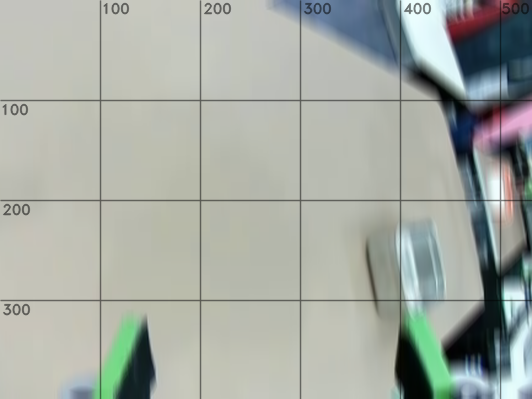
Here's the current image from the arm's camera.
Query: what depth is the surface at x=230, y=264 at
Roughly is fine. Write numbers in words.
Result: forty-three centimetres
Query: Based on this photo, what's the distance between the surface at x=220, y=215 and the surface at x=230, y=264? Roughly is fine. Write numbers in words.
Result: five centimetres
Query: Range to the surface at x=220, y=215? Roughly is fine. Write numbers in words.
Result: forty-four centimetres
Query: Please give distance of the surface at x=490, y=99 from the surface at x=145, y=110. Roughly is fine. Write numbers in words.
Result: one hundred ninety-five centimetres
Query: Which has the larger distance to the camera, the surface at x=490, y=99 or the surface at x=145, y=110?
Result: the surface at x=490, y=99
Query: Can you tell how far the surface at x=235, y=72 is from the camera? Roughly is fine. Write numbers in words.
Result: fifty-one centimetres
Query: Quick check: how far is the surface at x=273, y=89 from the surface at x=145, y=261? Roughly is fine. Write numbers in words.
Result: thirty centimetres
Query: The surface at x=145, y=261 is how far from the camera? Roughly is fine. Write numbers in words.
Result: thirty-six centimetres
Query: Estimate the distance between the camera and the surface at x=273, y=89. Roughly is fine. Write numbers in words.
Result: fifty-six centimetres
